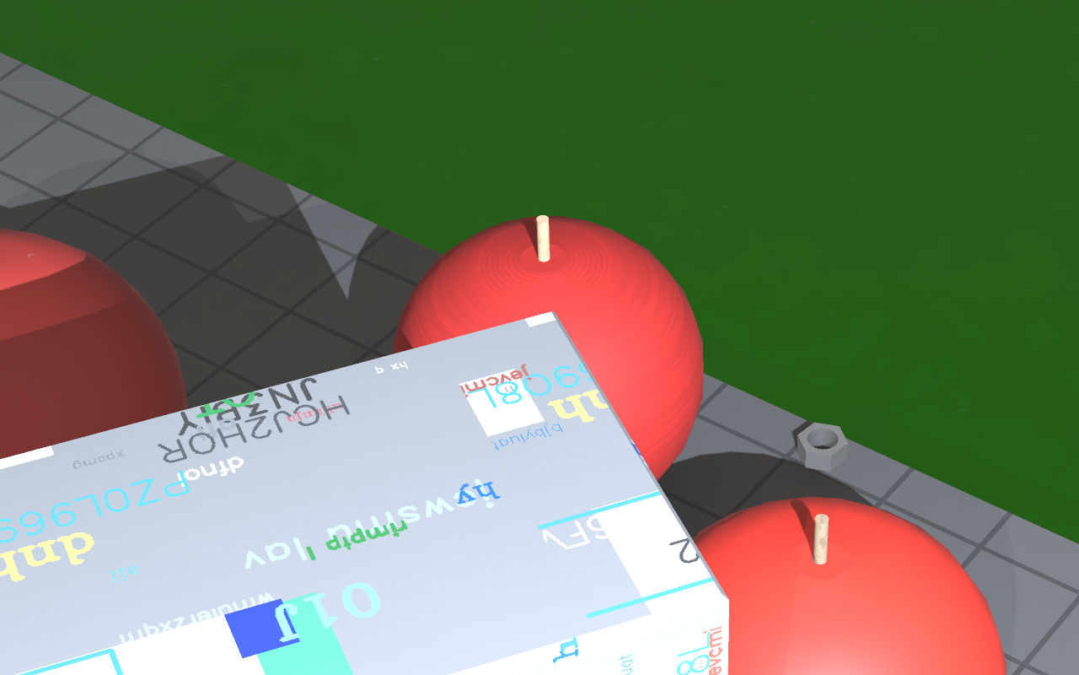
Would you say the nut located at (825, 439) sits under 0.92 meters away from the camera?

yes

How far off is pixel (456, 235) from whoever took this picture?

2.18 meters

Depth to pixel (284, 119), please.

2.30 meters

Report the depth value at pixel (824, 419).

2.02 meters

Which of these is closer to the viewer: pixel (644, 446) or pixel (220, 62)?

pixel (644, 446)

